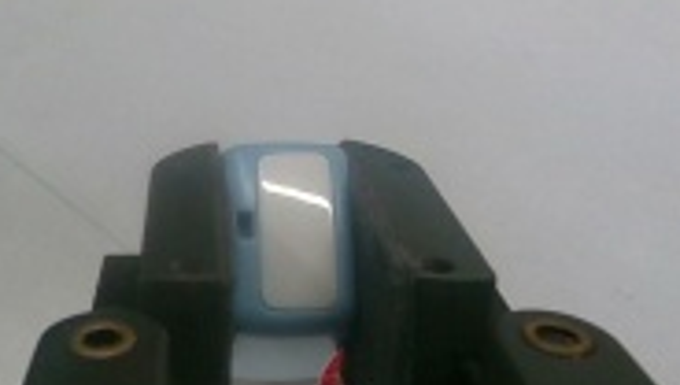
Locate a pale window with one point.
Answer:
[290, 227]

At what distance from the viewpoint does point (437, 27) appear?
14.68 inches

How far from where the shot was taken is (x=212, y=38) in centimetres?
38.3

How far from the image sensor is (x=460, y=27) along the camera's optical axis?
0.371 meters

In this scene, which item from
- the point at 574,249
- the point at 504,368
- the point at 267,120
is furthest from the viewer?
the point at 267,120

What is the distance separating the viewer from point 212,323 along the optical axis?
0.075 meters

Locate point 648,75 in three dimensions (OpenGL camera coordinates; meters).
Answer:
(0.118, 0.046, -0.335)

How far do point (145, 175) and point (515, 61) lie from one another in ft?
0.531

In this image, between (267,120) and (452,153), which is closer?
(452,153)

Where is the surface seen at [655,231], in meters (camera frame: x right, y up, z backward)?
(0.100, -0.012, -0.278)

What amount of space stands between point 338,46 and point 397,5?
0.041 meters

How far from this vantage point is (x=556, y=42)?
35.7 centimetres

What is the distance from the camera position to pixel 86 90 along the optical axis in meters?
0.362

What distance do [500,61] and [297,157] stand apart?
0.271m

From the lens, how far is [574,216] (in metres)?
0.285

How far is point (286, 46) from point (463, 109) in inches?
3.65

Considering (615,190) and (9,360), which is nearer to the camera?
(9,360)

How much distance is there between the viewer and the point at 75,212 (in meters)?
0.304
